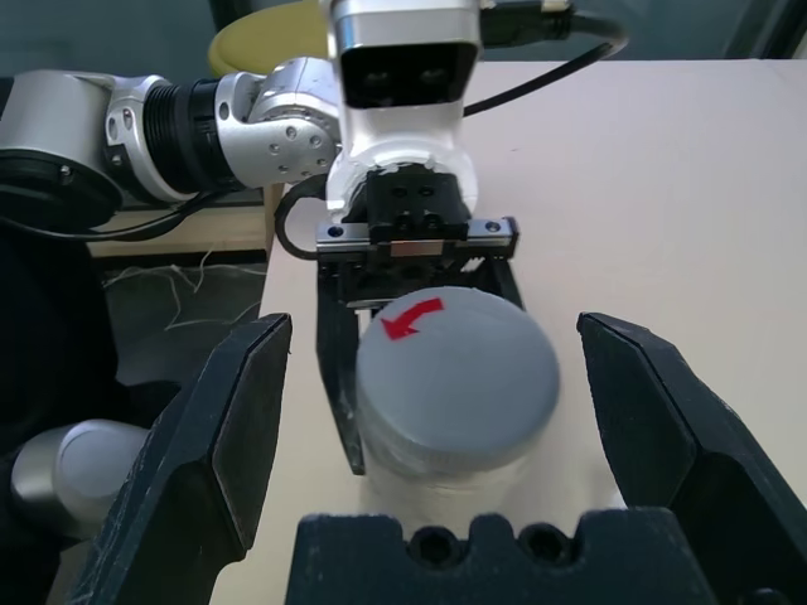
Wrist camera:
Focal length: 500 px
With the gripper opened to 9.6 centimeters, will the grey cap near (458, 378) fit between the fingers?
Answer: Yes.
